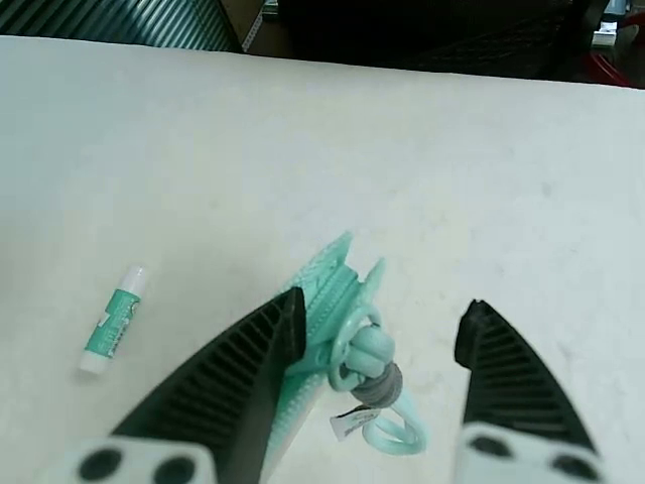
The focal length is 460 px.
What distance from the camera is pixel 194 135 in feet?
1.188

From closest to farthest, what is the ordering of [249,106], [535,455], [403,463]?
[535,455], [403,463], [249,106]

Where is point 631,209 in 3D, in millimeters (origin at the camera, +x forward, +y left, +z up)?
(295, -202, 17)

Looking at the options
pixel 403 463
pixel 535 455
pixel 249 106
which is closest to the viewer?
pixel 535 455

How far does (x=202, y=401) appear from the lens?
0.293ft

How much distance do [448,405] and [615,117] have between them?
22.8 cm

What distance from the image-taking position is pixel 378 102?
0.349 metres

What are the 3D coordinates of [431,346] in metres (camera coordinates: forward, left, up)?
(0.283, -0.071, -0.069)

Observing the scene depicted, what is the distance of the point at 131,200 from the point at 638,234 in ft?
1.147

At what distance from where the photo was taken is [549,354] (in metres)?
0.272

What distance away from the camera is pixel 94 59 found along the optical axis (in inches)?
16.02

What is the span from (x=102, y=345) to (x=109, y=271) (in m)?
0.056

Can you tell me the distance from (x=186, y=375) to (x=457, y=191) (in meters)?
0.258

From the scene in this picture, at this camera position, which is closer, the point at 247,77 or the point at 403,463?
the point at 403,463

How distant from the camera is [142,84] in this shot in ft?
1.273

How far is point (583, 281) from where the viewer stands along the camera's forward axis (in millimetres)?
284

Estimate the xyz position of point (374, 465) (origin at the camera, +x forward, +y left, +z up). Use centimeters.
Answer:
(26.6, -3.3, -13.3)

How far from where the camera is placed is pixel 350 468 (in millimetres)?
266

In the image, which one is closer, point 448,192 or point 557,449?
point 557,449

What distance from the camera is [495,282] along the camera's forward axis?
290 mm

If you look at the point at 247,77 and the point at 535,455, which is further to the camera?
the point at 247,77

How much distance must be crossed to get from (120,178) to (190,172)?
57 mm

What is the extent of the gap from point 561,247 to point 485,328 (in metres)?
0.210
